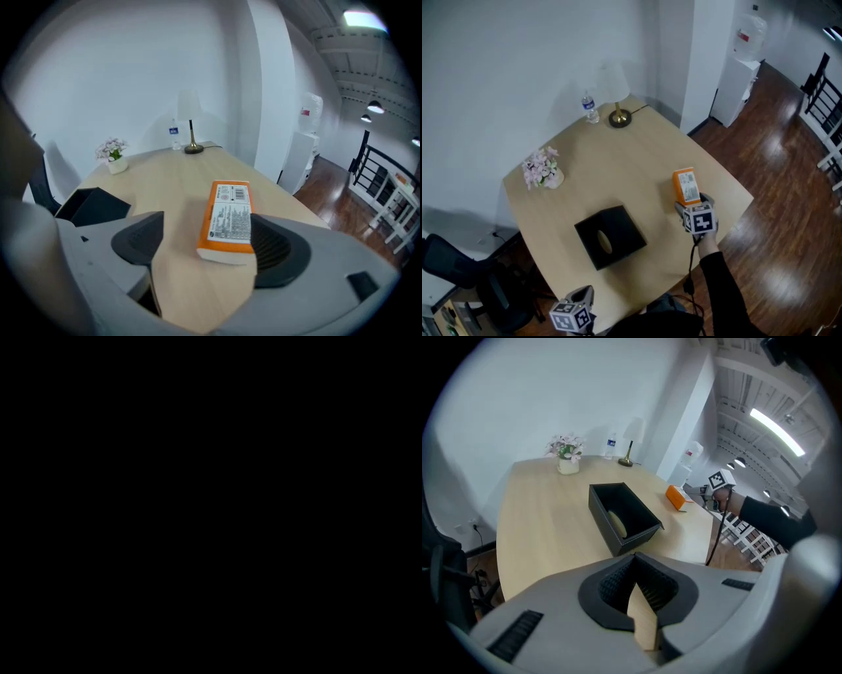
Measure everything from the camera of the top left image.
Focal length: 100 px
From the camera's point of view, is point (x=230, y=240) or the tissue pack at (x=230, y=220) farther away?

The tissue pack at (x=230, y=220) is deeper.

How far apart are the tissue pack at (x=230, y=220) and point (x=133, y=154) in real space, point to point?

Around 83.8 cm, point to point.

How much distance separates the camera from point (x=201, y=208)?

25.7 cm or so.

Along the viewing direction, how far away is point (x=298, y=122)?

Around 88.3 cm.

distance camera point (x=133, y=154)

Around 66.1 cm.

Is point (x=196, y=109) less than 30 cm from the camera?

no

